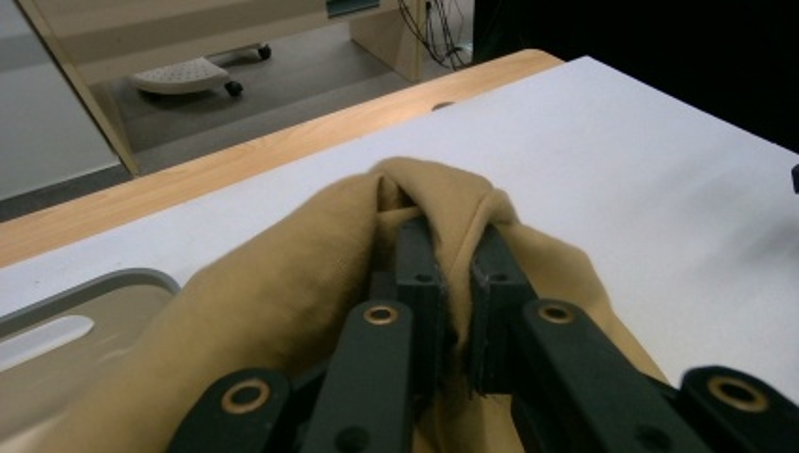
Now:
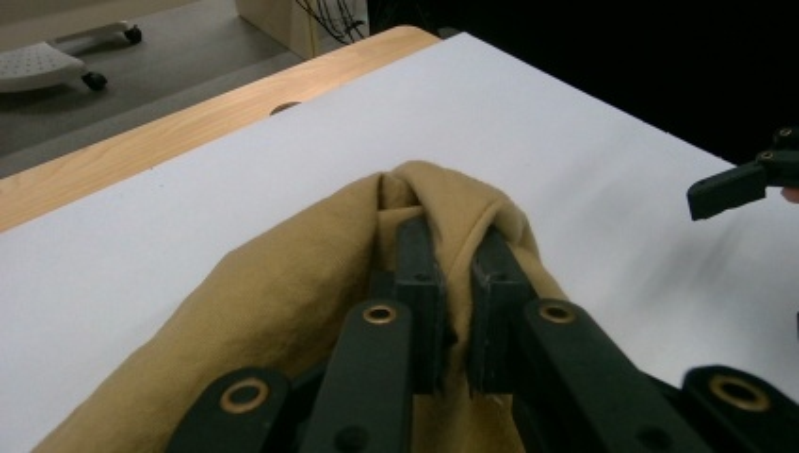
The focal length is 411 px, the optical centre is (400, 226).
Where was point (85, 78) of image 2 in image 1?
[227, 85]
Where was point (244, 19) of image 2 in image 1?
[355, 42]
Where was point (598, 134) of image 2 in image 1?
[707, 141]
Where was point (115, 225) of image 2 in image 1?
[340, 173]
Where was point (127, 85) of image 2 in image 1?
[257, 93]
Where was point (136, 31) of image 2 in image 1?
[267, 49]
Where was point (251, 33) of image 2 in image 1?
[361, 54]
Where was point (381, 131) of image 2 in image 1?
[524, 126]
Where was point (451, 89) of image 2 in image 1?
[578, 100]
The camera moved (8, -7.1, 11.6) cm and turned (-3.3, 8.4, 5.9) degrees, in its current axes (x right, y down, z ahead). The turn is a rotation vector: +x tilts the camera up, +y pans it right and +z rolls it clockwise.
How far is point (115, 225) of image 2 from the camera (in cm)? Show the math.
Match in image 1: (340, 173)
Lens distortion: small
Without the rotation = (340, 173) rotated by (3.3, -8.4, -5.9) degrees = (269, 156)
Disparity in x = 269 − 115 = 154 px
Pixels from centre = 269 − 400 = -131 px
Depth = (focal length × move right − pixels from centre × move ahead) ÷ disparity = (411 × 8 − (-131) × 11.6) ÷ 154 = (3288 − (-1519.6)) ÷ 154 = 4807.6 ÷ 154 = 31.2 cm
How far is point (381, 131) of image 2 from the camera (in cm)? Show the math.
Match in image 1: (524, 126)
Lens distortion: small
Without the rotation = (524, 126) rotated by (3.3, -8.4, -5.9) degrees = (450, 95)
Disparity in x = 450 − 381 = 69 px
Pixels from centre = 450 − 400 = 50 px
Depth = (focal length × move right − pixels from centre × move ahead) ÷ disparity = (411 × 8 − 50 × 11.6) ÷ 69 = (3288 − 580) ÷ 69 = 2708 ÷ 69 = 39.2 cm
